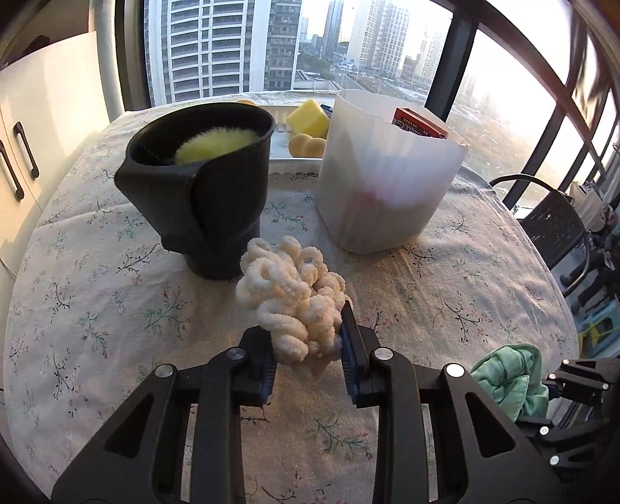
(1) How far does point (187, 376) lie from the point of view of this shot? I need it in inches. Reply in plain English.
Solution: Point (187, 376) sits 2.8 inches from the camera.
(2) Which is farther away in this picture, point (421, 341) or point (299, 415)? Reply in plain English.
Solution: For point (421, 341) versus point (299, 415), the deeper object is point (421, 341).
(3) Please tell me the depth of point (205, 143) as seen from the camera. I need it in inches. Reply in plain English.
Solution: The camera is separated from point (205, 143) by 5.0 inches.
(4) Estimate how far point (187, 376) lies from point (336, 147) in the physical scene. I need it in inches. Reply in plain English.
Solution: The Euclidean distance from point (336, 147) to point (187, 376) measures 6.8 inches.
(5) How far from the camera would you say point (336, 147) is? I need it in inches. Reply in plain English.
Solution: Point (336, 147) lies at roughly 6.8 inches from the camera.
